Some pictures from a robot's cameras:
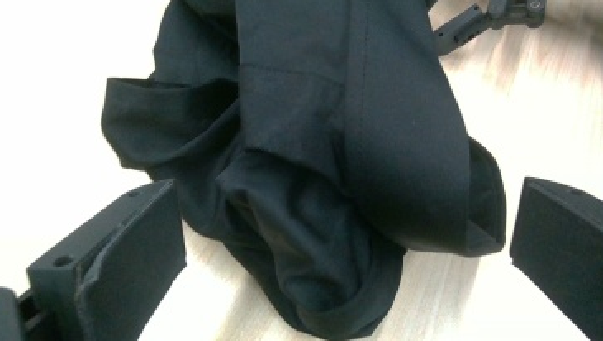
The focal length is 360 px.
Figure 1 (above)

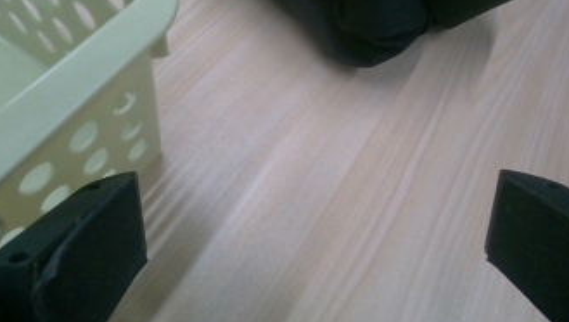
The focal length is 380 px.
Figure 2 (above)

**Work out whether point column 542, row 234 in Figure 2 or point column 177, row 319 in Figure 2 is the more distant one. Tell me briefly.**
Probably point column 177, row 319 in Figure 2.

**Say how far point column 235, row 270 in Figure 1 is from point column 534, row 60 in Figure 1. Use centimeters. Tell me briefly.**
Somewhere around 28.8cm.

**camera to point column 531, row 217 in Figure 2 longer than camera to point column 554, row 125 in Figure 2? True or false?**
False.

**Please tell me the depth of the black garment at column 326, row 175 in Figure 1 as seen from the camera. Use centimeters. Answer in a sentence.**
It's about 11.4cm away.

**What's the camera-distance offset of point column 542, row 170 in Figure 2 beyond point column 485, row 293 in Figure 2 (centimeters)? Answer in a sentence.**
My estimate is 3.8cm.

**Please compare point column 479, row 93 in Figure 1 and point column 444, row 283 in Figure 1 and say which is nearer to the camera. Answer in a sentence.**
Point column 444, row 283 in Figure 1 is nearer the lens.

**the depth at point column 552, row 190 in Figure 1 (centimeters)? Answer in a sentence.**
It's about 8.0cm away.

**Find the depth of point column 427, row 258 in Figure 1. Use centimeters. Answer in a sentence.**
It's about 18.7cm away.

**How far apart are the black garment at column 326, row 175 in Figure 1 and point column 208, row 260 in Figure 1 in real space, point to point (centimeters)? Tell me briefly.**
Somewhere around 8.4cm.

